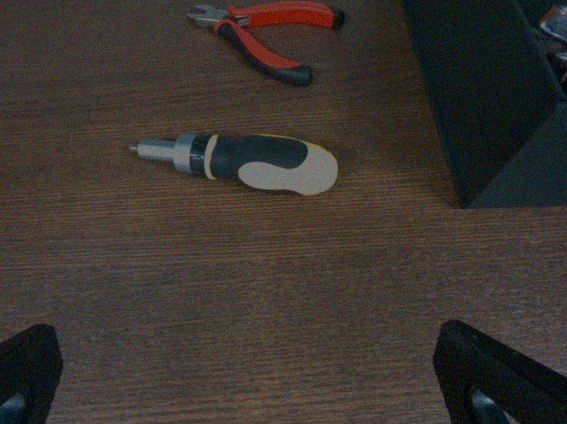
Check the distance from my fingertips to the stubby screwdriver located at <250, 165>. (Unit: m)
roughly 0.117 metres
